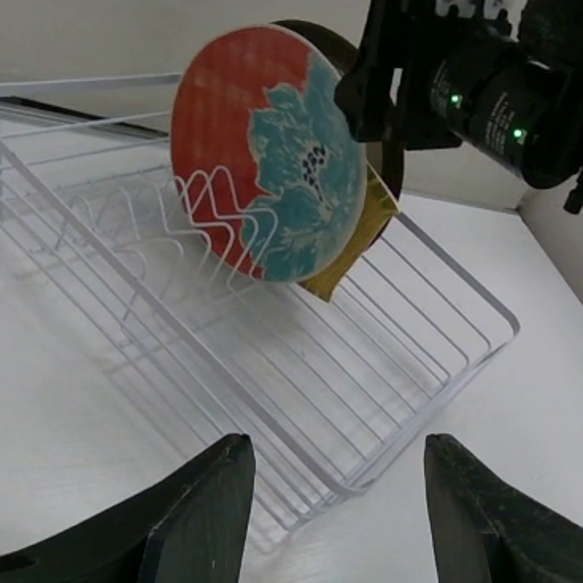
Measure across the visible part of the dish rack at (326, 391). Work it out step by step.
Actual size ≈ 44.9 cm
Edges: (26, 83), (405, 446)
Size in pixels = √((405 − 26)² + (446 − 83)²) = 525 px
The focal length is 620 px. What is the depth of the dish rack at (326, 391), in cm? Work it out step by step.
Distance from the camera = focal length × actual size ÷ size in pixels = 620 × 44.9 ÷ 525 = 53.0 cm
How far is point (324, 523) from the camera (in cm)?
48.6
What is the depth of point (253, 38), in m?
0.502
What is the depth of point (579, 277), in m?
1.011
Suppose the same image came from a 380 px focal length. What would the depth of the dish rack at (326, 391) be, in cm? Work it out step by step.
Distance from the camera = focal length × actual size ÷ size in pixels = 380 × 44.9 ÷ 525 = 32.5 cm
